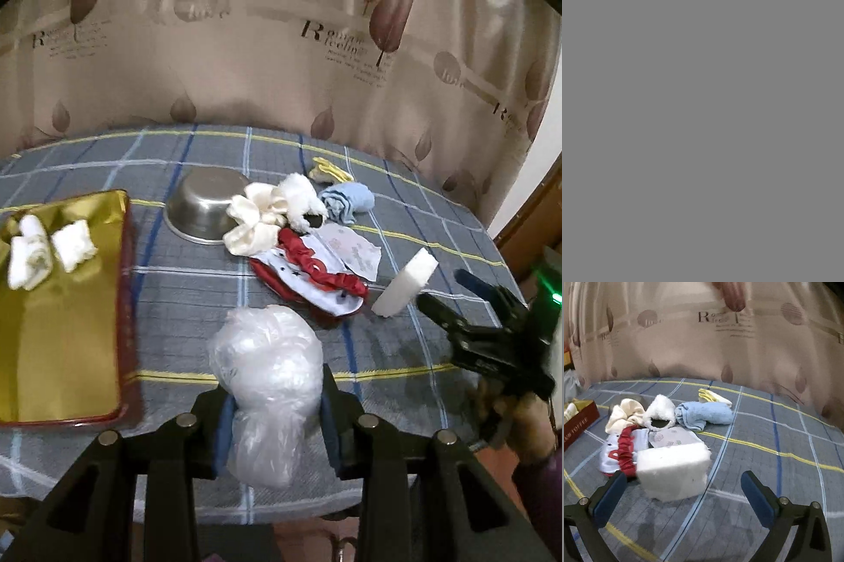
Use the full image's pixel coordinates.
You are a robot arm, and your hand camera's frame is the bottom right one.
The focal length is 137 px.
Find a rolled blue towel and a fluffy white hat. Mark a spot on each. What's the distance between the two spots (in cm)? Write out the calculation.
Rolled blue towel: at (704, 415), depth ~ 24.9 cm
Fluffy white hat: at (661, 412), depth ~ 25.5 cm
Difference in the image plane ~ 8.1 cm
Depth difference = 25.5 - 24.9 = 0.6 cm
Straight-line distance = sqrt(difference in the image plane**2 + depth difference**2) = sqrt(8.1**2 + 0.6**2) = 8.1 cm
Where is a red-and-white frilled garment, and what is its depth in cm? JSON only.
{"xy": [622, 452], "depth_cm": 17.1}
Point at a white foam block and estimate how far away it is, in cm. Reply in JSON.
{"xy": [673, 472], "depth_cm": 11.6}
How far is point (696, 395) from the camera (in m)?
0.391
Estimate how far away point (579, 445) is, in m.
0.239
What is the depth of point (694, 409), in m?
0.241
